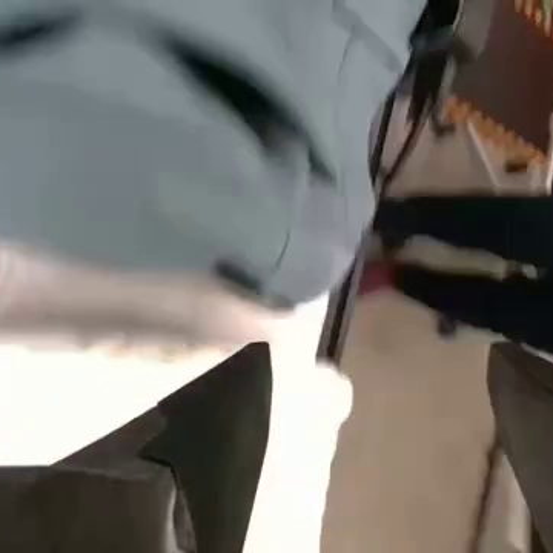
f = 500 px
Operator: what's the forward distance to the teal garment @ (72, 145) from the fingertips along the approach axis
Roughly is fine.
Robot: 9 centimetres forward.
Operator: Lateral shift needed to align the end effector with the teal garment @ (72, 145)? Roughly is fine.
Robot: My estimate is 11 centimetres left.
